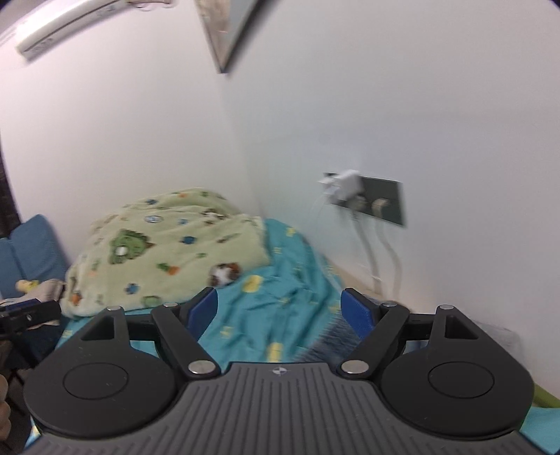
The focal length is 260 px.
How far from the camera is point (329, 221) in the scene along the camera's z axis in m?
0.71

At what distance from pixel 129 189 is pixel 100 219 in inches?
9.12

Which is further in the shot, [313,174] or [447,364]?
[313,174]

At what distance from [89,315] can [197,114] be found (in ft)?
3.65

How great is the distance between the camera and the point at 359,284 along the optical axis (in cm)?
64.6

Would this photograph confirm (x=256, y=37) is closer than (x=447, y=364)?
No

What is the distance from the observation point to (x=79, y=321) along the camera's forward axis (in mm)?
718

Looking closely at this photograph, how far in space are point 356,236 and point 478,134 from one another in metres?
0.40

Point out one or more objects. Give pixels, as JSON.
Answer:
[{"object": "denim clothes", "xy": [329, 336]}]

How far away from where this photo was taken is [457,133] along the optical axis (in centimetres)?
25.5

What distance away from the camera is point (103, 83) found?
1.03 meters

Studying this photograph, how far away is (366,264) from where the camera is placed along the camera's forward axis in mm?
609

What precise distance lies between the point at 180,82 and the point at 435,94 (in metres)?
1.35

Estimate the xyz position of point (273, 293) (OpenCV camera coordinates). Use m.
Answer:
(-0.019, 0.159, 0.616)

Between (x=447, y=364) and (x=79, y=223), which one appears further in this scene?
(x=79, y=223)

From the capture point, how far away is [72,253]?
45.86 inches

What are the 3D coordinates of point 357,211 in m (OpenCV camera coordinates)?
(0.162, -0.035, 0.540)

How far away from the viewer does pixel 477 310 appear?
30.7cm
